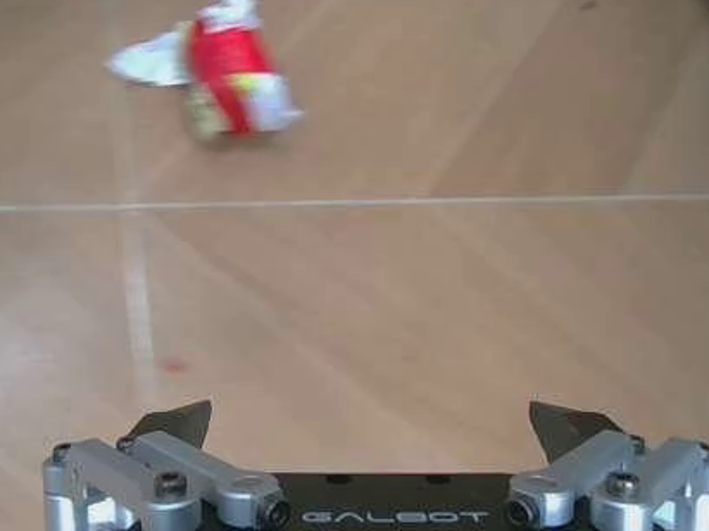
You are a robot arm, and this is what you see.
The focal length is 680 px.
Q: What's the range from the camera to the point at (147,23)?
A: 43.1 centimeters
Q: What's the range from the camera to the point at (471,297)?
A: 47.1 centimeters
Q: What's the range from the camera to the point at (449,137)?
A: 50.5 centimeters
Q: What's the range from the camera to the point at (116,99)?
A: 40.8 centimeters
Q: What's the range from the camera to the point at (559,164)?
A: 54.1 centimeters
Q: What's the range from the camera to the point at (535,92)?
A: 55.4 centimeters
